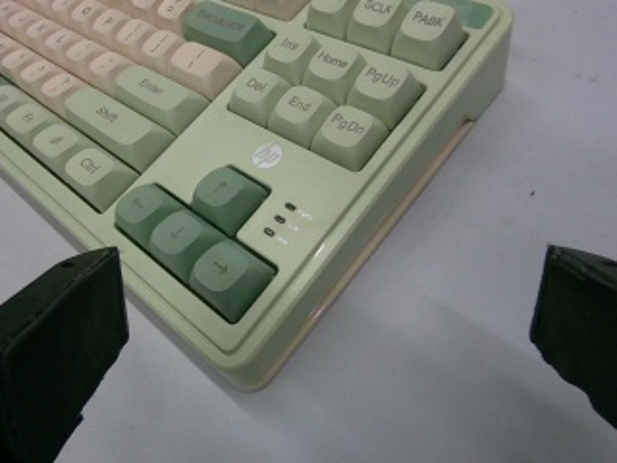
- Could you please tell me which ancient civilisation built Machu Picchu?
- Machu Picchu was built by the Inca civilisation.
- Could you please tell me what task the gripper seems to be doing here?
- Possibly approaching a keyboard
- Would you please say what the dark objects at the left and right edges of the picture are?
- Gripper fingers
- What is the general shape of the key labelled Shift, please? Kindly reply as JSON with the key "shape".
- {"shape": "rectangular"}
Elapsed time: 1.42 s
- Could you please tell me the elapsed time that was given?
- The elapsed time given is 1.42 s.
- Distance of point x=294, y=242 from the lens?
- 0.119m
